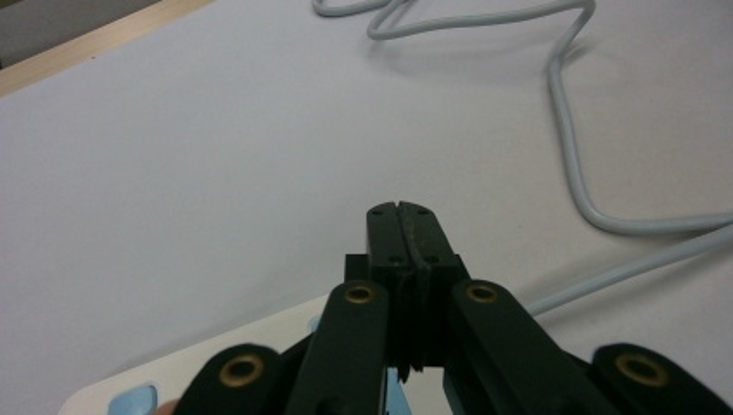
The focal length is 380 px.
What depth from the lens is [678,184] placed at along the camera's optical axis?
0.679 ft

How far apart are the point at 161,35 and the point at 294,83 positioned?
162 mm

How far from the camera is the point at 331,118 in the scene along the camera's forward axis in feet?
0.868

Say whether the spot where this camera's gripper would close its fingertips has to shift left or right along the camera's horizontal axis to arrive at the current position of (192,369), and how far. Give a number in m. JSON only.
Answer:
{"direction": "left", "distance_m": 0.081}

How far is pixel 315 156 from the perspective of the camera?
0.813 ft

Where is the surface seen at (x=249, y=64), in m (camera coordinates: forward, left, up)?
(0.309, 0.097, 0.118)

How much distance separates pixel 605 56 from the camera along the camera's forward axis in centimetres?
26.7

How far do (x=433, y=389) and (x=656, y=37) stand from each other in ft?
0.975

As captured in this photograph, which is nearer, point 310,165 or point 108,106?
point 310,165

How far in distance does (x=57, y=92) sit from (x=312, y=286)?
0.296 m

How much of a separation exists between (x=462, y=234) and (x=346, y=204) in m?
0.069

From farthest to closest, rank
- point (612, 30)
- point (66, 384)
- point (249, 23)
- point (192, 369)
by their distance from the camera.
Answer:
point (249, 23) → point (612, 30) → point (66, 384) → point (192, 369)

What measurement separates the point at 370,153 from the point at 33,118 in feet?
0.916

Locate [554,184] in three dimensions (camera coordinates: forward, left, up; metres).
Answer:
(0.216, -0.108, 0.014)

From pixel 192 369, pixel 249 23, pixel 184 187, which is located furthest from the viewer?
pixel 249 23

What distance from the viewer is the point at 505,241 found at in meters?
0.201

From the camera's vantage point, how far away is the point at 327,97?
0.277m

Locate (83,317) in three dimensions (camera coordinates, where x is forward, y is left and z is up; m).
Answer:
(0.203, 0.154, -0.060)

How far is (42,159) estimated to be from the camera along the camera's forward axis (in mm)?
272

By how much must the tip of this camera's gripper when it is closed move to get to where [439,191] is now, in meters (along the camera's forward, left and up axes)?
(0.109, -0.034, 0.017)

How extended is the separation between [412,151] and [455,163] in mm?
28

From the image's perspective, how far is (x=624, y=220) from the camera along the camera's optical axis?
195mm

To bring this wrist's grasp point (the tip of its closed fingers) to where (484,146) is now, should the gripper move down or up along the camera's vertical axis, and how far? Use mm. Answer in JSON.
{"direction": "up", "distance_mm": 46}

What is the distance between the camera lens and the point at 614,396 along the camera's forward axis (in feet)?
0.173

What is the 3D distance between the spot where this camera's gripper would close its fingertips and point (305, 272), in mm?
104

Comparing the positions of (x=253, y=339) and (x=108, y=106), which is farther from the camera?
(x=108, y=106)

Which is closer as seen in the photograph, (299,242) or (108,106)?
(299,242)
